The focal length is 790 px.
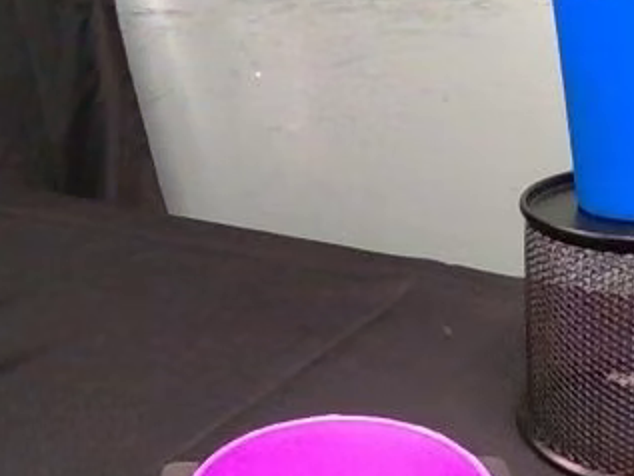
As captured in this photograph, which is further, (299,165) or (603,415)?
(299,165)

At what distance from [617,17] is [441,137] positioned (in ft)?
1.892

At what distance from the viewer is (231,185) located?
1040 mm

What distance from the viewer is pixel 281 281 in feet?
1.658

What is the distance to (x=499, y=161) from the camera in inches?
31.32

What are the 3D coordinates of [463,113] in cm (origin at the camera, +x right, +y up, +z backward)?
(14.6, 12.6, -80.0)

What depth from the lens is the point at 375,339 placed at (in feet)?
1.368

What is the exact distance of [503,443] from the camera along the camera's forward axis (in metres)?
0.323

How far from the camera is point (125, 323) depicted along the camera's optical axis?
1.532 feet

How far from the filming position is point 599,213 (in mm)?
286

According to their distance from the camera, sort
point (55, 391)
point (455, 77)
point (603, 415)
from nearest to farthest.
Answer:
1. point (603, 415)
2. point (55, 391)
3. point (455, 77)

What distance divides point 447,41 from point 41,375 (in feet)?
1.754

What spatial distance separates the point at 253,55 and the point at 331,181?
0.179 metres

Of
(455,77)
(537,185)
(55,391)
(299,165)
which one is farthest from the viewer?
(299,165)

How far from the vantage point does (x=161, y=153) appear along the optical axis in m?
1.101

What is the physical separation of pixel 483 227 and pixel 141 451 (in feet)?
1.852

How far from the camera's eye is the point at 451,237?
0.860 m

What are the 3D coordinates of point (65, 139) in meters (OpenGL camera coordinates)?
(-0.303, 0.119, -0.930)

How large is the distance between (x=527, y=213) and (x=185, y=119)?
2.664 feet

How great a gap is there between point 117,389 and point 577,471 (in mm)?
217

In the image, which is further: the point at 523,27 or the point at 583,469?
the point at 523,27

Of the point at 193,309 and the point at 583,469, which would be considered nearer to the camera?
the point at 583,469

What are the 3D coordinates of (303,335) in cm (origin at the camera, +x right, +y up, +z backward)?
(-0.8, -5.3, -43.0)
